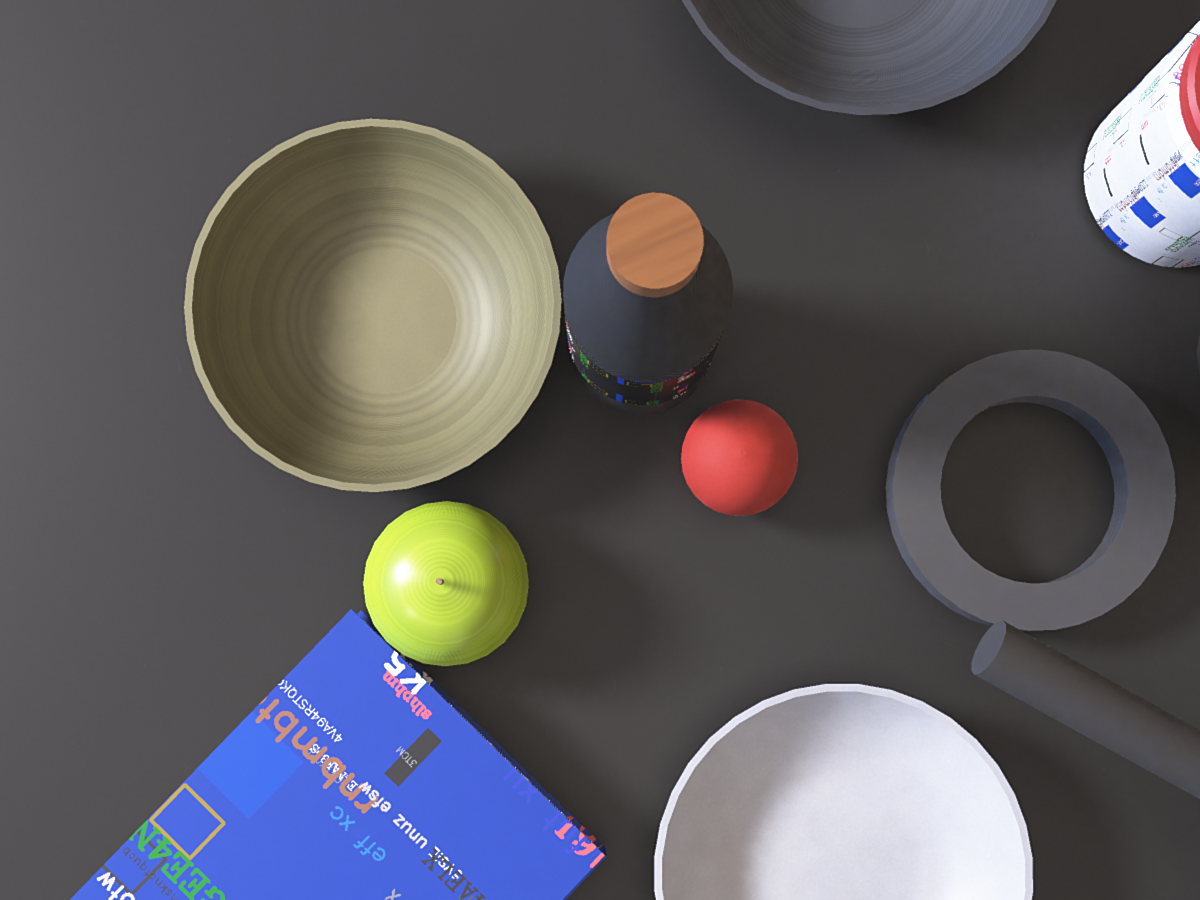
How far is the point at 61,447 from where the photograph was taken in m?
0.881

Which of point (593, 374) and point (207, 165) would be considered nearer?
point (593, 374)

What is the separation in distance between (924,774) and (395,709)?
0.215 meters

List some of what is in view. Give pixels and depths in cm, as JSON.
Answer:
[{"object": "ball", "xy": [739, 457], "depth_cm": 83.3}]

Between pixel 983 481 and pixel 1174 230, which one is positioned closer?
pixel 1174 230

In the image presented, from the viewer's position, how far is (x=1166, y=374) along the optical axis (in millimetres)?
883

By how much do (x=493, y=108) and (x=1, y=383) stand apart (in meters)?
0.235

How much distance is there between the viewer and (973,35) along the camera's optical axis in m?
0.876

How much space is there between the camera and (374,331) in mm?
881

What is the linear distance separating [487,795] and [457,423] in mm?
150

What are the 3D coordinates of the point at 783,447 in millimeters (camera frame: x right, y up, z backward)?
(73, 1, -840)

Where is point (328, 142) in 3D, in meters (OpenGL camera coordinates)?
(-0.109, 0.123, -0.850)

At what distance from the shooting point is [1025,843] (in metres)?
0.834

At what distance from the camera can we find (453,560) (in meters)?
0.817

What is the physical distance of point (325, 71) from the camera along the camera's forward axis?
89.5 cm

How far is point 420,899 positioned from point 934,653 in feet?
0.759

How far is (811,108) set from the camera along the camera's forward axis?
2.931 ft
